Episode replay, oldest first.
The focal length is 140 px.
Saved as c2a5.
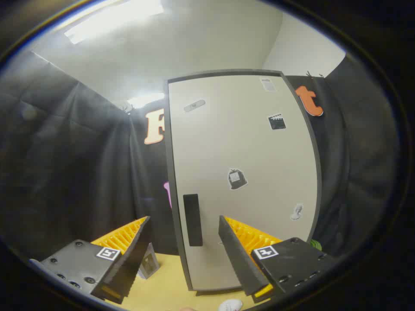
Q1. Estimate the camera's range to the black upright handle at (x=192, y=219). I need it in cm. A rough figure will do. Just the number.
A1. 26

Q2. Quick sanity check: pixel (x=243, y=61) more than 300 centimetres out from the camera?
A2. no

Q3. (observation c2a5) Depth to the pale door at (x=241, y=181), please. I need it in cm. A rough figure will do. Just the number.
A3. 27

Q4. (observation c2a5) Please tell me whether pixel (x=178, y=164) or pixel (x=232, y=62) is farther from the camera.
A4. pixel (x=232, y=62)

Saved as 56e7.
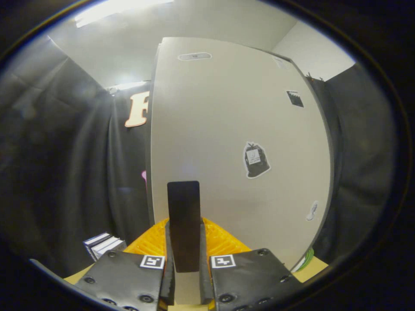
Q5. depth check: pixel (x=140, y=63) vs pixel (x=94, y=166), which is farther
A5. pixel (x=140, y=63)

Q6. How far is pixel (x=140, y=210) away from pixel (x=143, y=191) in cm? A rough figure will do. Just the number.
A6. 13

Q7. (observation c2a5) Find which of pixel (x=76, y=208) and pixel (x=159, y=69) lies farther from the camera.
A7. pixel (x=159, y=69)

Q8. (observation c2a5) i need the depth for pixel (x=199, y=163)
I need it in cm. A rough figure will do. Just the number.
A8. 28

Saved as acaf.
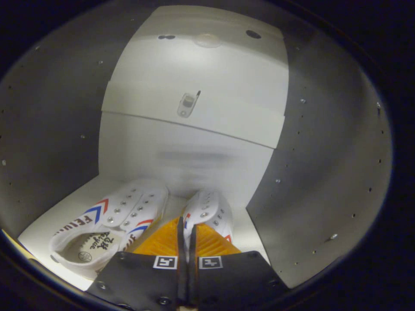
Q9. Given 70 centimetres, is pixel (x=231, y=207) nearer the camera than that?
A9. yes

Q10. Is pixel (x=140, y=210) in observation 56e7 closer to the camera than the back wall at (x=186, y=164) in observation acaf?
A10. no

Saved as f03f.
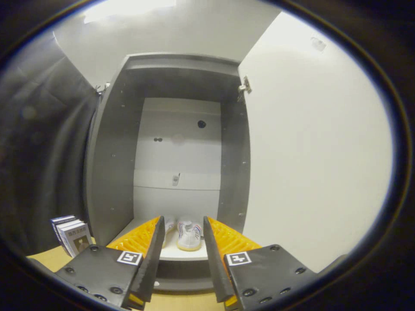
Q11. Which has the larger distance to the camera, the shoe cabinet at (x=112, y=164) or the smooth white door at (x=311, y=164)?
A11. shoe cabinet

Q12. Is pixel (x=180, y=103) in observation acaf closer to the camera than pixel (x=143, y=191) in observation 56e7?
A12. yes

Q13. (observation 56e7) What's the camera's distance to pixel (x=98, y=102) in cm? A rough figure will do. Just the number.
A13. 62

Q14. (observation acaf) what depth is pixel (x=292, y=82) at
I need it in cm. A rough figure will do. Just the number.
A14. 20

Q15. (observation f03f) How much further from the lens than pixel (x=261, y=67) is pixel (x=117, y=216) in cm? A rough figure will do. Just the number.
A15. 7

